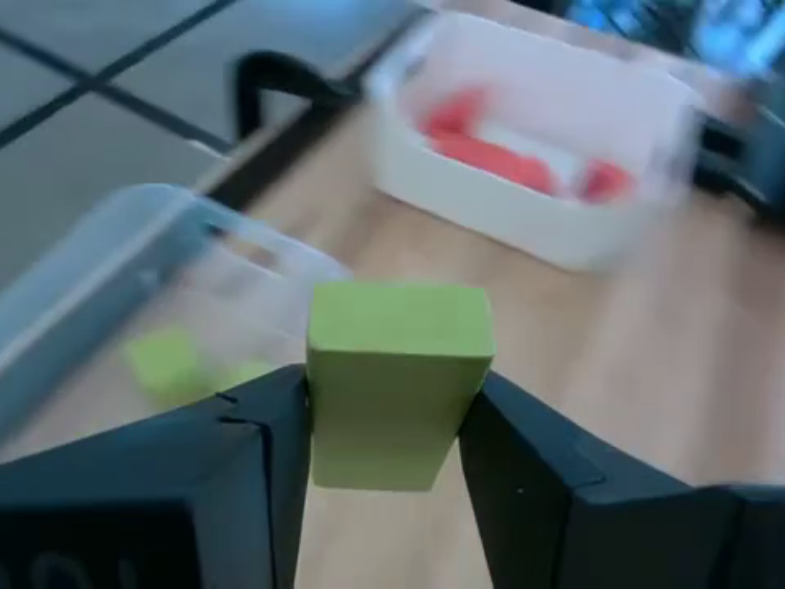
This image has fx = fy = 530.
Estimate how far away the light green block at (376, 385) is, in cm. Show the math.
True size ≈ 2.9 cm
Endpoints: (308, 383), (478, 390)
Apparent size = √((478 − 308)² + (390 − 383)²) = 170 px
Distance from the camera = focal length × true size / apparent size = 530 × 2.9 / 170 = 9.0 cm
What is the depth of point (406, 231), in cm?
37.9
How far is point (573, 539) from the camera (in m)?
0.061
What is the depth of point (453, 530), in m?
0.265
